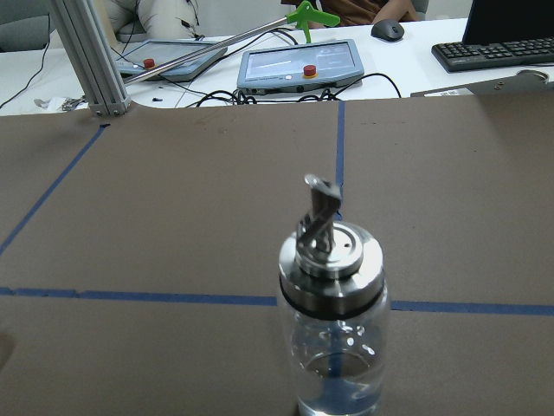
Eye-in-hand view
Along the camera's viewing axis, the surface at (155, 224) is 18.9 inches out.
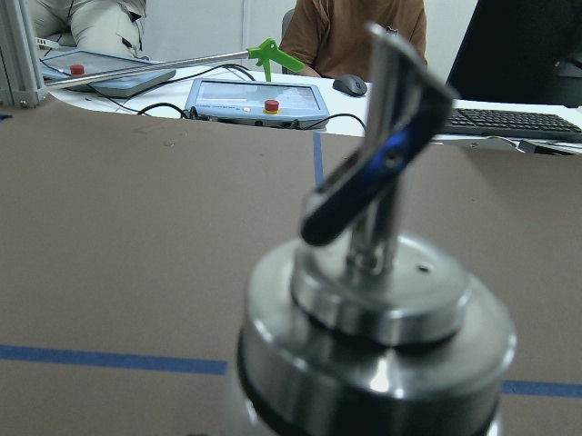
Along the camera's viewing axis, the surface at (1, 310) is 11.0 inches out.
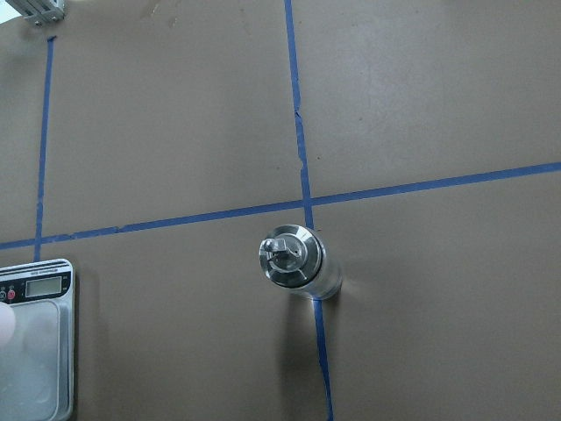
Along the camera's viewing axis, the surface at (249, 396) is 18.6 inches out.
